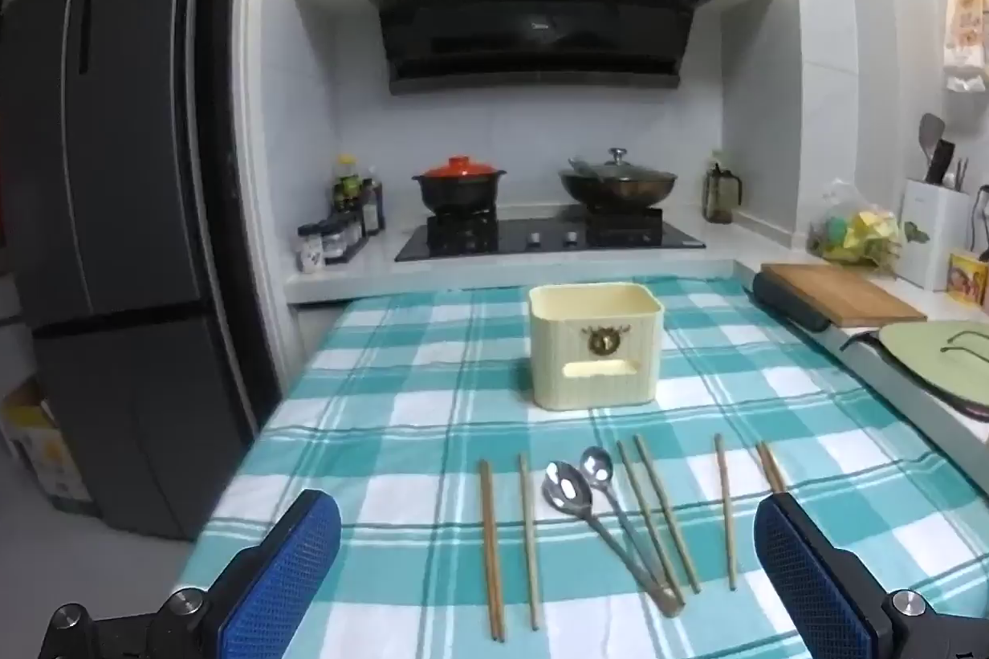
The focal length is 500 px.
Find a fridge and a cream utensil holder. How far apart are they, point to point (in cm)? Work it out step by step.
Fridge: at (122, 393), depth ≈ 99.8 cm
Cream utensil holder: at (595, 335), depth ≈ 58.6 cm
Offset across the image ≈ 123.1 cm
Depth offset = 99.8 − 58.6 = 41.2 cm
Straight-line distance = √(offset across the image² + depth offset²) = √(123.1² + 41.2²) = 129.8 cm
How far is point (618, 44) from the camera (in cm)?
122.3
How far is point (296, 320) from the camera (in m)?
1.043
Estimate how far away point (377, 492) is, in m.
0.486
